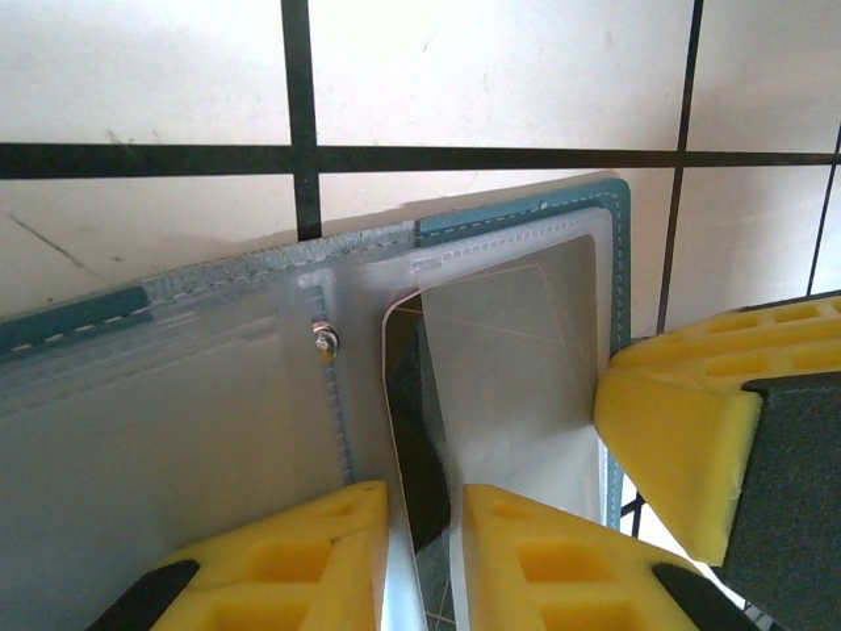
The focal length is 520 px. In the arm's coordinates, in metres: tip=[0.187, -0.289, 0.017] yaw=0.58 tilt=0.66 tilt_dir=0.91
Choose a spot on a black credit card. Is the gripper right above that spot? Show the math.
Black credit card: pixel (411, 434)
Going straight down, the gripper lands at: (413, 497)
Offset right in the picture ≈ 0.000 m
Offset up in the picture ≈ 0.013 m
Picture right, in the arm's axes = (cos(yaw), sin(yaw)) = (cos(0.58), sin(0.58)) = (0.836, 0.548)
Picture up, in the arm's axes = (-sin(yaw), cos(yaw)) = (-0.548, 0.836)
Move = offset right · picture right + offset up · picture up = 0.000 · (0.836, 0.548) + 0.013 · (-0.548, 0.836) = (-0.007, 0.011) m
Target = tip + move = (0.187, -0.289) + (-0.007, 0.011) = (0.180, -0.278) m
Distance to move = √((-0.007)² + 0.011²) = 0.013 m
Lined up (within 0.02 m)? 0.013 < 0.02, so yes
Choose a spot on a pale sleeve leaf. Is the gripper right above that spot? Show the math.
Pale sleeve leaf: pixel (511, 368)
Going straight down, the gripper lands at: (413, 497)
Offset right in the picture ≈ 0.025 m
Offset up in the picture ≈ 0.020 m
Picture right, in the arm's axes = (cos(yaw), sin(yaw)) = (cos(0.58), sin(0.58)) = (0.836, 0.548)
Picture up, in the arm's axes = (-sin(yaw), cos(yaw)) = (-0.548, 0.836)
Move = offset right · picture right + offset up · picture up = 0.025 · (0.836, 0.548) + 0.020 · (-0.548, 0.836) = (0.010, 0.030) m
Target = tip + move = (0.187, -0.289) + (0.010, 0.030) = (0.197, -0.259) m
Distance to move = √(0.010² + 0.030²) = 0.032 m
Lined up (within 0.02 m)? 0.032 ≥ 0.02, so no
